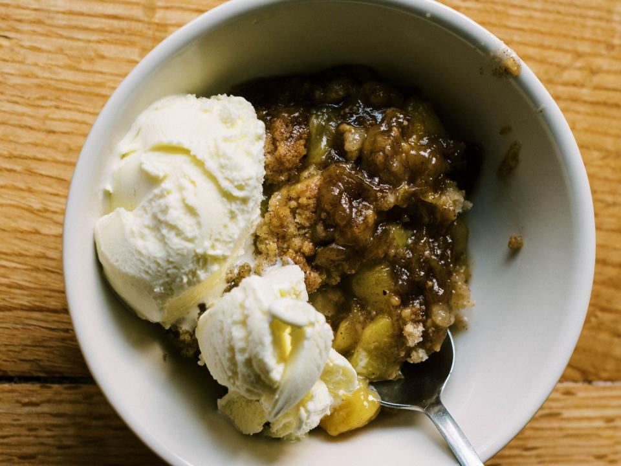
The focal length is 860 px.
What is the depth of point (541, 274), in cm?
28.3
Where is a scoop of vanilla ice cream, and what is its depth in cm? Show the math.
Position in the image: (180, 202)
Edges: (140, 314), (221, 95)
Apparent span = sqrt((221 - 140)^2 + (314 - 95)^2) = 233 px
Real span: about 7.1 cm
Distance = focal length * real span / apparent span = 860 * 7.1 / 233 = 26.2 cm
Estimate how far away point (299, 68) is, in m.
0.29
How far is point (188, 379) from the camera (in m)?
0.28
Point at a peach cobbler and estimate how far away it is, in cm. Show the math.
Position in the image: (365, 211)
Edges: (319, 74), (417, 362)
Apparent span = sqrt((417 - 319)^2 + (362 - 74)^2) = 304 px
Real span: about 10.1 cm
Distance = focal length * real span / apparent span = 860 * 10.1 / 304 = 28.6 cm
